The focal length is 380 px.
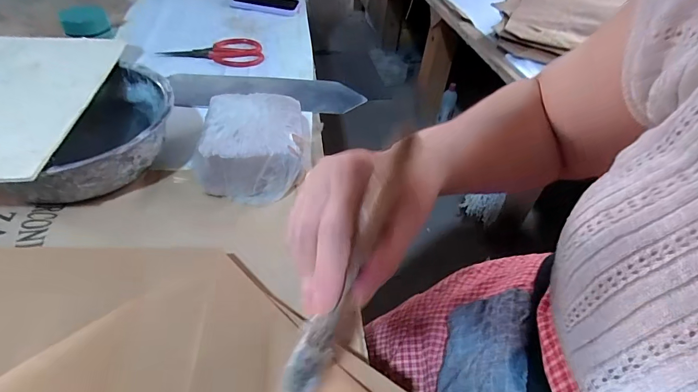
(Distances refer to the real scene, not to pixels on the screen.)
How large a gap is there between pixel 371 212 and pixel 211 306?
0.175 m

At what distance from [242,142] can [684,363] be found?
0.377 m

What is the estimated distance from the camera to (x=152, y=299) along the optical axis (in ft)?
0.950

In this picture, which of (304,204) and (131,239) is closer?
(304,204)

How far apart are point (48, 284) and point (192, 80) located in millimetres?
424

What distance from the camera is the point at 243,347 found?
28.2 centimetres

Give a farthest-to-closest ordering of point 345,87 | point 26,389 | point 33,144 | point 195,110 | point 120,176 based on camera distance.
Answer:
1. point 345,87
2. point 195,110
3. point 120,176
4. point 33,144
5. point 26,389

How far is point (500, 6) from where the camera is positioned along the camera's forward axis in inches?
53.93

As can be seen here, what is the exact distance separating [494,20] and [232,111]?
145.6 cm

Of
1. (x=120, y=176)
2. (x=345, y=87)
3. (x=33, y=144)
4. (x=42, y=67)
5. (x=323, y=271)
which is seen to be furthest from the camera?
(x=345, y=87)

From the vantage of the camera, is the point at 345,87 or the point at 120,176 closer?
the point at 120,176

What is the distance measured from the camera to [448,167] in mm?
261

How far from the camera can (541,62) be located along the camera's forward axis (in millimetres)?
1044

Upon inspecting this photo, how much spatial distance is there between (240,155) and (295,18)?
0.578 m

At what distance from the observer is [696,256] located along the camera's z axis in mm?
163

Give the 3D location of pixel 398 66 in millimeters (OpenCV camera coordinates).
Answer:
(257, -686, 2037)

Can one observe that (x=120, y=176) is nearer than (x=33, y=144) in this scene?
No

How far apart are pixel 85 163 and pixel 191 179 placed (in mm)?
115

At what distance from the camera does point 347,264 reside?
19.8cm

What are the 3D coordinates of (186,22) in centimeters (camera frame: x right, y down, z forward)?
(-33.2, -35.4, 77.2)

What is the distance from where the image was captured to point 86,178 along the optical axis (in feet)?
1.221

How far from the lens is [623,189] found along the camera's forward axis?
0.660 ft

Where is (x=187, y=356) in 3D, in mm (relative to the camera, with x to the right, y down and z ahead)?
(-114, 113, 266)
